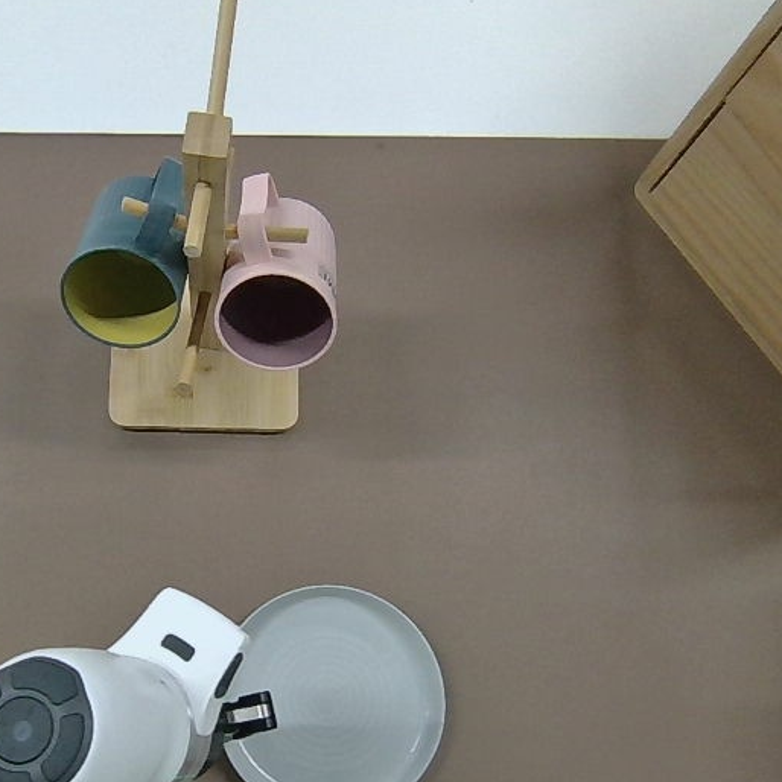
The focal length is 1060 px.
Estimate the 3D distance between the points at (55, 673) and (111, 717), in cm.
3.5
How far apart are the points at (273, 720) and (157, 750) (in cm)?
19.3
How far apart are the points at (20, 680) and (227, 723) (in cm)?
23.1
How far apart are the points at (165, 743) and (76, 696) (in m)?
0.087
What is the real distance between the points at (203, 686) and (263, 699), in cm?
12.4
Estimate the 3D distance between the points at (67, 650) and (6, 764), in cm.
6.6
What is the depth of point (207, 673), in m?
0.634
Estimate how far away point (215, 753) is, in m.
0.698
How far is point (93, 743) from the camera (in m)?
0.500
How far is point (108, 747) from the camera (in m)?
0.510
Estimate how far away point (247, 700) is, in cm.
75.6
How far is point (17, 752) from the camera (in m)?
0.498
